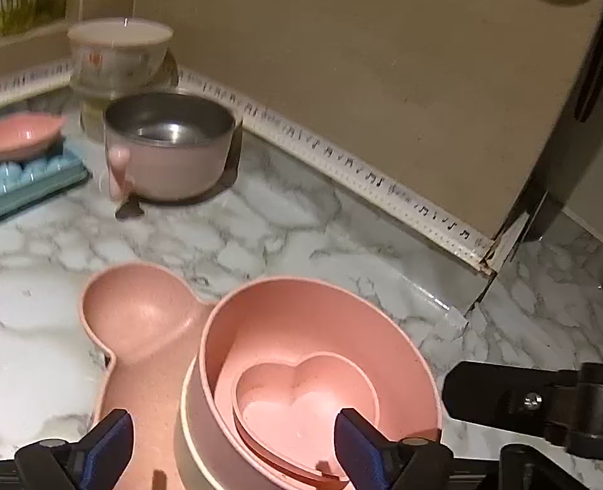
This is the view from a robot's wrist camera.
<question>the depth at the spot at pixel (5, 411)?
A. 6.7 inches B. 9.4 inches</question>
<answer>B. 9.4 inches</answer>
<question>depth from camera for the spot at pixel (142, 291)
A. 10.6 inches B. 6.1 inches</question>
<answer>A. 10.6 inches</answer>
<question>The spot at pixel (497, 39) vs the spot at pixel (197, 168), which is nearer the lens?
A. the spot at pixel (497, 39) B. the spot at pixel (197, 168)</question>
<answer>A. the spot at pixel (497, 39)</answer>
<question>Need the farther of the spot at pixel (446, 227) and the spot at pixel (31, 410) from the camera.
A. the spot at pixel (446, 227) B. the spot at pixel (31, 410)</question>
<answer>A. the spot at pixel (446, 227)</answer>
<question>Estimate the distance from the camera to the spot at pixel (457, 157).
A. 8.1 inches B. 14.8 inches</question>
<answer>B. 14.8 inches</answer>
